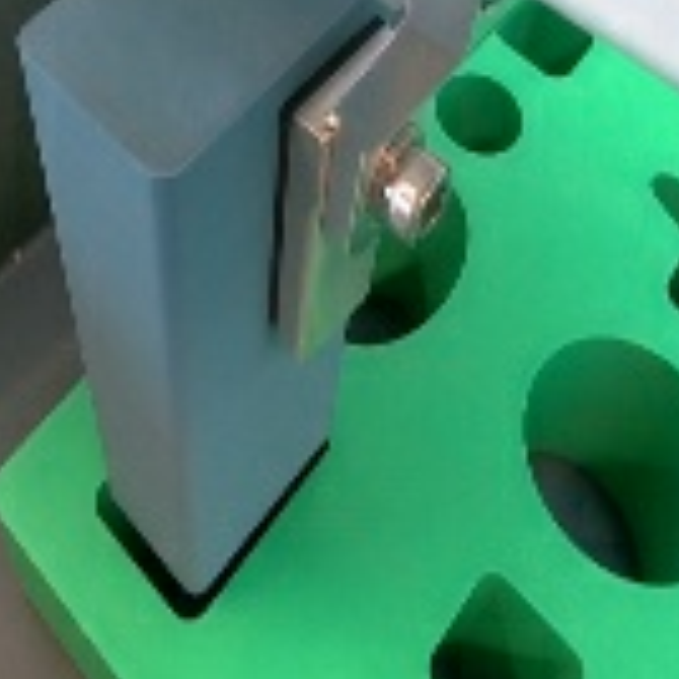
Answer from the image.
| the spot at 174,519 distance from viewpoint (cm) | 15.5 |
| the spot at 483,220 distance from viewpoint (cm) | 23.8 |
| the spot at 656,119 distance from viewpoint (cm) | 26.5 |
